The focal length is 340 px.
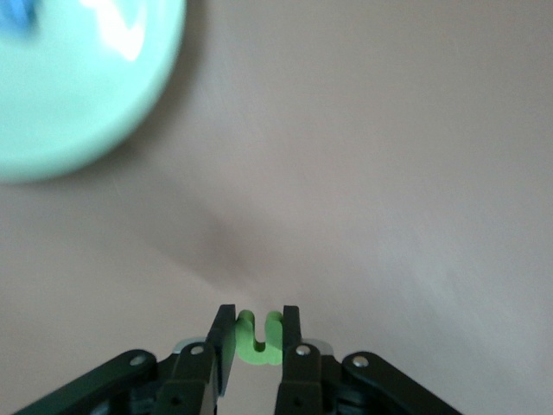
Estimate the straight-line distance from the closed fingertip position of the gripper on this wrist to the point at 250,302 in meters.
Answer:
0.055

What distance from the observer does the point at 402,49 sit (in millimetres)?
203

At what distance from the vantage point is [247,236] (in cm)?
21.3

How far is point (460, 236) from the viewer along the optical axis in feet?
0.709

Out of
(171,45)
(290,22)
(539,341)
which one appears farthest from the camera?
(539,341)

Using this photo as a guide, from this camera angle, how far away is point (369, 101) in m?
0.206

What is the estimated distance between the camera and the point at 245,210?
211 millimetres

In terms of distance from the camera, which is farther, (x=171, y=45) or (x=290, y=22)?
(x=290, y=22)

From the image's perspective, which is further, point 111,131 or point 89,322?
point 89,322

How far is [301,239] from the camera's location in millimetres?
214

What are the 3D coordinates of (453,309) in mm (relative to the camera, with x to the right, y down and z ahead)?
(116, 66, 221)

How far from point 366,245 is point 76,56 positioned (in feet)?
0.688

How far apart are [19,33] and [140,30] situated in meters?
0.067

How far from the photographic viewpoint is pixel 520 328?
22.4cm

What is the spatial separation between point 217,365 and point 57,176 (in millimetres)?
163

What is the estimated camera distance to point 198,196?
21.0 centimetres

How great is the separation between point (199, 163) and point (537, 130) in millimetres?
214

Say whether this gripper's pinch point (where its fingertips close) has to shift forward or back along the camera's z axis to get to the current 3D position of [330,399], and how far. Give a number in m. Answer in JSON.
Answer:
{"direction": "back", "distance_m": 0.057}

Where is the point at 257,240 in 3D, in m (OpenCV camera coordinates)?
(-0.014, 0.019, 0.214)

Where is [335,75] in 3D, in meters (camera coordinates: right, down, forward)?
(0.034, -0.083, 0.204)

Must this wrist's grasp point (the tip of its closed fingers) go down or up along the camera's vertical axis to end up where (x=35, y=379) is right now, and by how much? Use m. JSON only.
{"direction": "down", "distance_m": 0.050}

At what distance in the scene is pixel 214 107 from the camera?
20.4cm

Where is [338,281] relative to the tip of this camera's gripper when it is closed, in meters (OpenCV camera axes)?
(0.049, -0.017, 0.054)

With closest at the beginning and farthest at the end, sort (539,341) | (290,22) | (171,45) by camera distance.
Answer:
(171,45), (290,22), (539,341)

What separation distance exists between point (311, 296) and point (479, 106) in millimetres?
160
